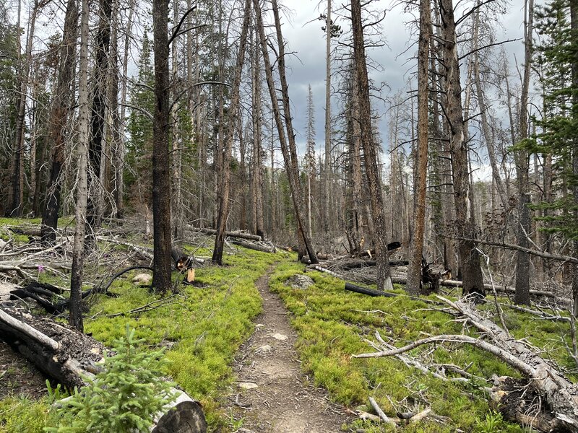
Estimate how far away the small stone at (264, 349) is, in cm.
574.2
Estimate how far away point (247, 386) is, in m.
4.551
